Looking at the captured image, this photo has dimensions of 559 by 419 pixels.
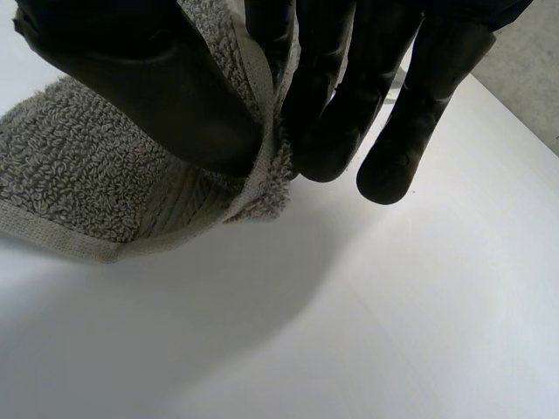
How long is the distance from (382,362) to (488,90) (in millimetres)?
550

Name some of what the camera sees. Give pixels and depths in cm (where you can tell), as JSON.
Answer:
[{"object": "table", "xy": [349, 333], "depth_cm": 19.4}, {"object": "towel", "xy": [97, 183]}]

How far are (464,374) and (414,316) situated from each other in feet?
0.17

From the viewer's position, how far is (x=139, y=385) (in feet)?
0.48

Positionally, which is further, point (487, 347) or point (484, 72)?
point (484, 72)

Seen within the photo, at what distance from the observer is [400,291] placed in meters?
0.22

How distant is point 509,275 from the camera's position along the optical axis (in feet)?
0.94

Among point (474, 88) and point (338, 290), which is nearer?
point (338, 290)

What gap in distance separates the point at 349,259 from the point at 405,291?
47 mm

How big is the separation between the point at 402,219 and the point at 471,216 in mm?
92

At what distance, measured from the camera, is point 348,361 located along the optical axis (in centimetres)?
18.5

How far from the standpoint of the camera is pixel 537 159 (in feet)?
1.53

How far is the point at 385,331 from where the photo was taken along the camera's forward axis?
20.5cm

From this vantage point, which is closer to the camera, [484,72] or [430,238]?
[430,238]

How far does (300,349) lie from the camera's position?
178 millimetres

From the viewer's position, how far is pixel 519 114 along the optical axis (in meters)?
0.55

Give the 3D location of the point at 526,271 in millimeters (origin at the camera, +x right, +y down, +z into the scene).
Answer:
(219, 57, 299)

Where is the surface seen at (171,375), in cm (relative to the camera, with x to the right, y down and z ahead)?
(-4.6, 7.5, 15.1)
